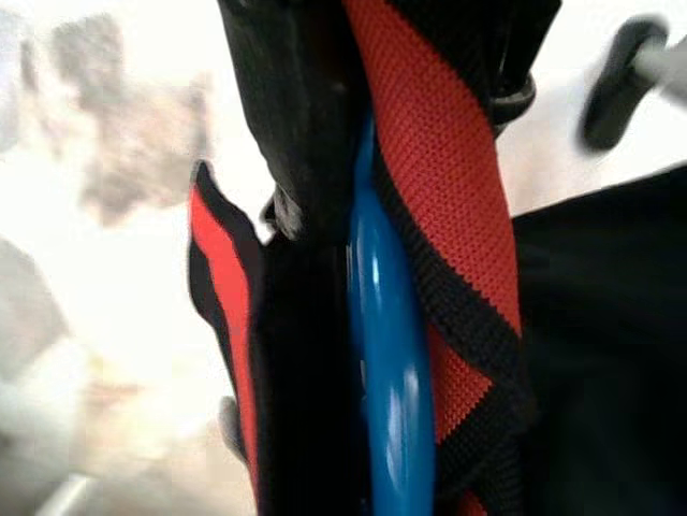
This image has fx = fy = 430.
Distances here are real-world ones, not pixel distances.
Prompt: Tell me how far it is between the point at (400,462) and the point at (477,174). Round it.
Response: About 4 cm.

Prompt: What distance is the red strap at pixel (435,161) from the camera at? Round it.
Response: Roughly 5 cm from the viewpoint.

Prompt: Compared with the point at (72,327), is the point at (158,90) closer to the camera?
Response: yes

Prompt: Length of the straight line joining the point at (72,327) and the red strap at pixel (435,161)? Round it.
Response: The distance is about 95 cm.

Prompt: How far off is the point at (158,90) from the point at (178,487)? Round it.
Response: Best guess: 81 cm.

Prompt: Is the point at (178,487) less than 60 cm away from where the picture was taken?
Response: no

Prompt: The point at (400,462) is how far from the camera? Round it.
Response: Looks like 6 cm.

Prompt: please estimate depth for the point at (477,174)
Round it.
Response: Depth: 6 cm.

